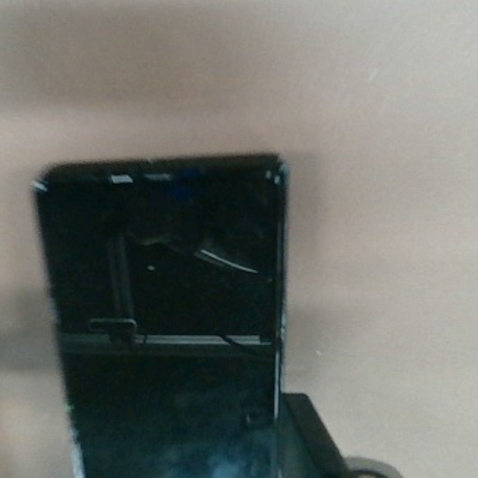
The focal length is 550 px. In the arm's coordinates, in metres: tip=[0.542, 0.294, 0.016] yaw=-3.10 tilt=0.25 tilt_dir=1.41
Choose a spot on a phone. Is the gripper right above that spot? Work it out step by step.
Phone: at (164, 331)
Going straight down, the gripper lands at: (124, 401)
Error right in the image ≈ 0.012 m
Error up in the image ≈ 0.026 m
Image right, in the arm's axes = (cos(yaw), sin(yaw)) = (cos(-3.10), sin(-3.10)) = (-0.999, -0.042)
Image up, in the arm's axes = (-sin(yaw), cos(yaw)) = (0.042, -0.999)
Move = error right * image right + error up * image up = 0.012 * (-0.999, -0.042) + 0.026 * (0.042, -0.999) = (-0.011, -0.026) m
New position = tip + move = (0.542, 0.294) + (-0.011, -0.026) = (0.531, 0.268) m
Length of the move = sqrt((-0.011)^2 + (-0.026)^2) = 0.028 m
Lined up (within 0.02 m)? 0.028 >= 0.02, so no
